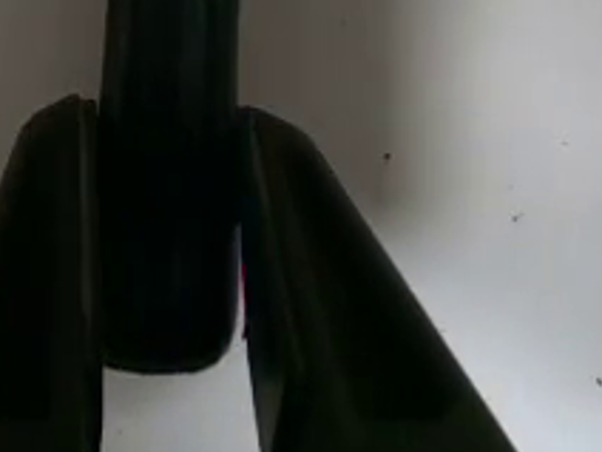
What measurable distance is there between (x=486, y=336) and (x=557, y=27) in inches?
2.03

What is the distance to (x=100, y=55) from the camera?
0.131 meters

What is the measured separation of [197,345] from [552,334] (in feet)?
0.224

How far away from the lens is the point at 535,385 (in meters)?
0.170

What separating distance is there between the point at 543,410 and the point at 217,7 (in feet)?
0.314

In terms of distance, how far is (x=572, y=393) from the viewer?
0.173 m

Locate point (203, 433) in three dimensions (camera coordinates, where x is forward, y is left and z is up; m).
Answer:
(0.156, 0.017, -0.034)

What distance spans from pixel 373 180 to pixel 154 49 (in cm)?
4.8

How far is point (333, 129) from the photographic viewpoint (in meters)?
0.145

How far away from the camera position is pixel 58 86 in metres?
0.132

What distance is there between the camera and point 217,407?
0.509ft

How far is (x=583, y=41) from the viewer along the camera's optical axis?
0.497ft

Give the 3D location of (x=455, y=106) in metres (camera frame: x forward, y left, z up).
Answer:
(0.151, -0.023, 0.019)

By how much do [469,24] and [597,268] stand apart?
0.048 meters

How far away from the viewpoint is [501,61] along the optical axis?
15.0 centimetres

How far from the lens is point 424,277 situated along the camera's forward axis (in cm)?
15.8

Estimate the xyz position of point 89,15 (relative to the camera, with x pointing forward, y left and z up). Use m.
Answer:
(0.129, 0.030, 0.030)

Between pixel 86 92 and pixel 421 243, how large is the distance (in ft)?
0.195
